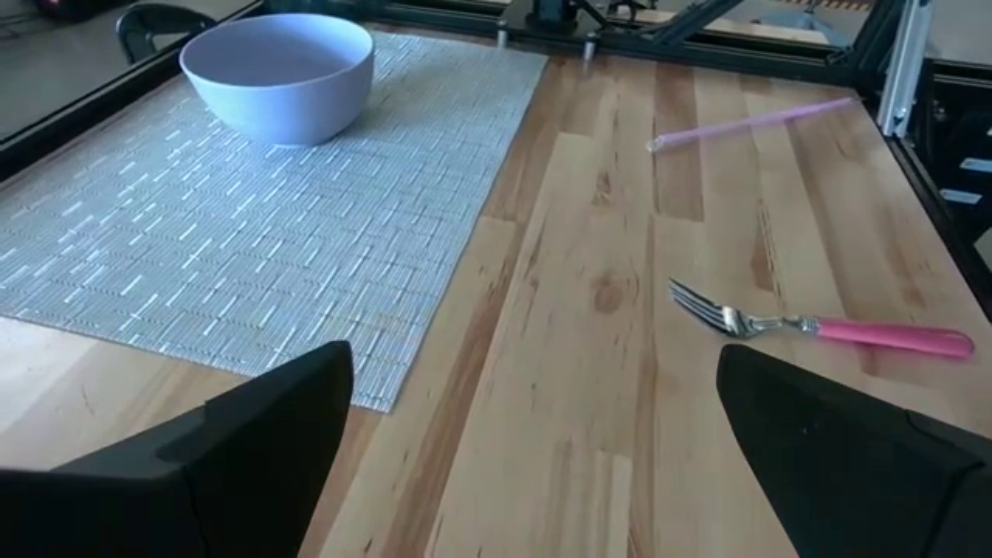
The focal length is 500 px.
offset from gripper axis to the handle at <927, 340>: Right 25.7 cm, down 8.4 cm
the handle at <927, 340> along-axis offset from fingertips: 18.4 cm
